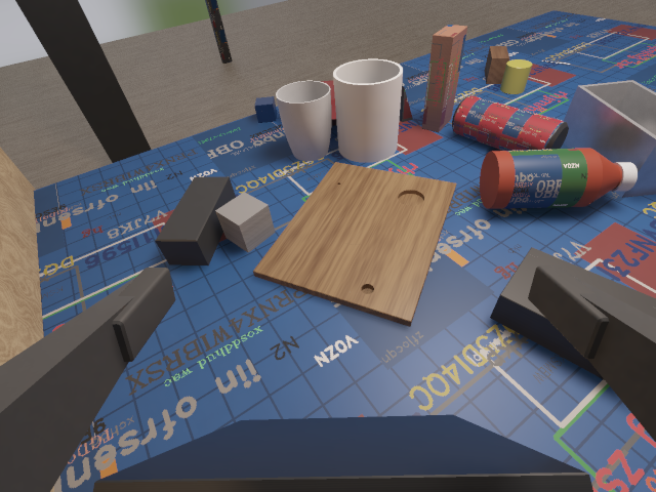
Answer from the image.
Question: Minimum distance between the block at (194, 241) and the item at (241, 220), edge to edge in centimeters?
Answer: 0.5cm

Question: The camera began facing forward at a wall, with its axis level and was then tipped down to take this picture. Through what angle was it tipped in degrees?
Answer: 45°

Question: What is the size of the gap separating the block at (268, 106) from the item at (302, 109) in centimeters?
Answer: 9.1cm

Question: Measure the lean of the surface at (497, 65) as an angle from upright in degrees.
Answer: 0°

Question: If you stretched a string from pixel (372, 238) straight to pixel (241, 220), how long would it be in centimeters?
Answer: 13.7cm

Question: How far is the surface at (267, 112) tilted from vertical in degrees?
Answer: 0°

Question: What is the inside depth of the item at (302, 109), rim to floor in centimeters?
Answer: 8.0cm

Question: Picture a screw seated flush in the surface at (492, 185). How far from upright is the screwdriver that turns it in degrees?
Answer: 90°

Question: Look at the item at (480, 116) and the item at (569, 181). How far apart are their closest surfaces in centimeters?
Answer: 2.9cm

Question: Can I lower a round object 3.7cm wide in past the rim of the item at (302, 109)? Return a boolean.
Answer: true

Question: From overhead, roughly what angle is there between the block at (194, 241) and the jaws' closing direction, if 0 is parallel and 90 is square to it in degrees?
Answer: 84°

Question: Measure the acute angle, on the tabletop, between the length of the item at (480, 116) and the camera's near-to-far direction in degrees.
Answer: 37°

